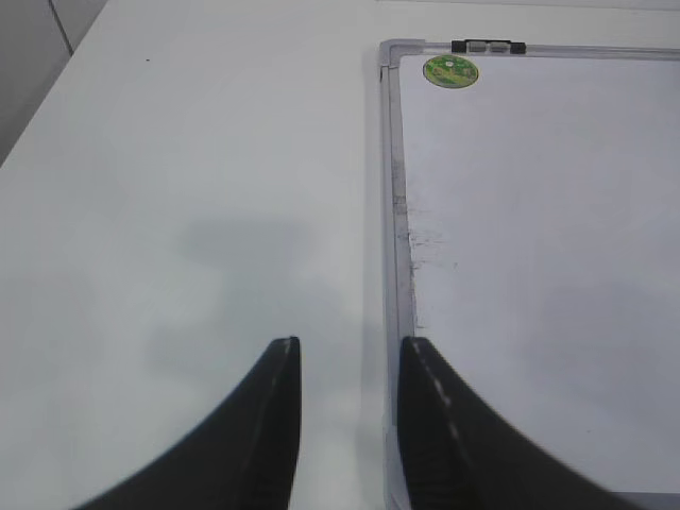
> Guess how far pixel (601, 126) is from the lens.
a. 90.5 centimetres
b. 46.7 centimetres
b.
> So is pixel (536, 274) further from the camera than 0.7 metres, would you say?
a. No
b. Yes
a.
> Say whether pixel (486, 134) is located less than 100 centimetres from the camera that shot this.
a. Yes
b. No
a.
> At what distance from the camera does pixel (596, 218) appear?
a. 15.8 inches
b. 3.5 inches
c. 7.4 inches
a.
